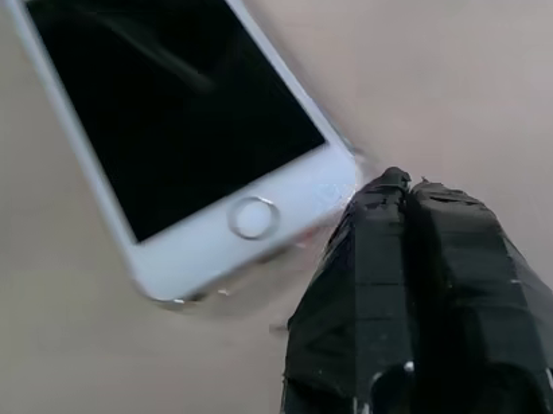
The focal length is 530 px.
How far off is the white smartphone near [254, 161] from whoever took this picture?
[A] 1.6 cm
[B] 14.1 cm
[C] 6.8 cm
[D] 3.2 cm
B
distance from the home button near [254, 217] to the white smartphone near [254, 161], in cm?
1.5 cm
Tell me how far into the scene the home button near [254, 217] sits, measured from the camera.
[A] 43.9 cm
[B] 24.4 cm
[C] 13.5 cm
C
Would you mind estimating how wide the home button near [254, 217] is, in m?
0.012 m
